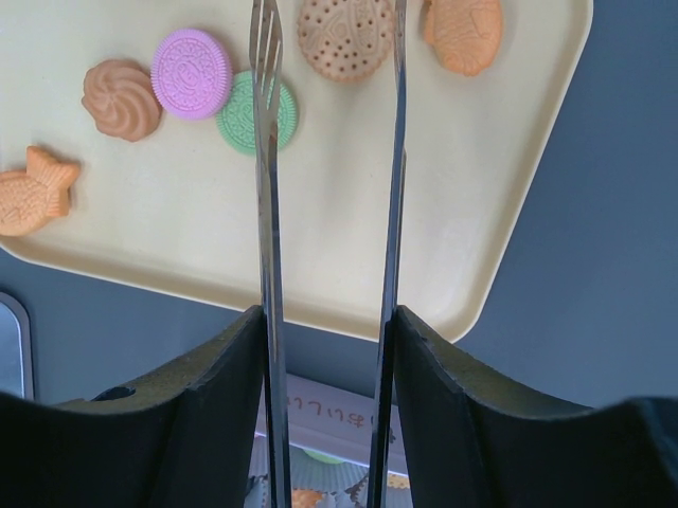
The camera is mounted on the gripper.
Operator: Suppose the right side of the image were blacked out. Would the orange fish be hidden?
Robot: No.
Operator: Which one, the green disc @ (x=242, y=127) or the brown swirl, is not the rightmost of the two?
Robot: The brown swirl.
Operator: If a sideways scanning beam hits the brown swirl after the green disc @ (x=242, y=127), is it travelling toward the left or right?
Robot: Left.
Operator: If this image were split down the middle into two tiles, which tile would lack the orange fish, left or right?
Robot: Right.
